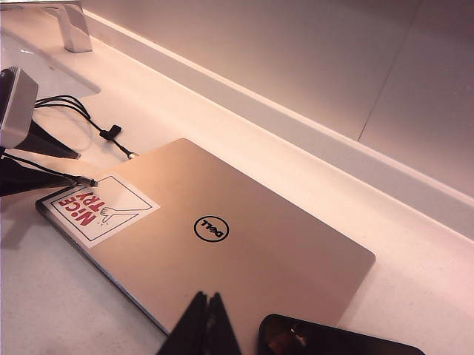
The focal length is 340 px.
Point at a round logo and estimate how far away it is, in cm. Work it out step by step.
Position in the image: (211, 228)
Edge pixels: (194, 228), (228, 228)
Apparent span = 228 - 194 = 34 px
Real span: about 3.9 cm
Depth = focal length * real span / apparent span = 340 * 3.9 / 34 = 39.0 cm
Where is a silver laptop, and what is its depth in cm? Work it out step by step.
Position in the image: (175, 225)
Edge pixels: (97, 187), (319, 322)
Apparent span = sqrt((319 - 97)^2 + (322 - 187)^2) = 260 px
Real span: about 28.5 cm
Depth = focal length * real span / apparent span = 340 * 28.5 / 260 = 37.3 cm
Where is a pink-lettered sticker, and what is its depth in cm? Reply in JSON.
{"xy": [98, 212], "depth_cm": 37.0}
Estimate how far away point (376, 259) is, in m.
0.418
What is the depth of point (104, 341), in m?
0.286
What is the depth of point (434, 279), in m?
0.409
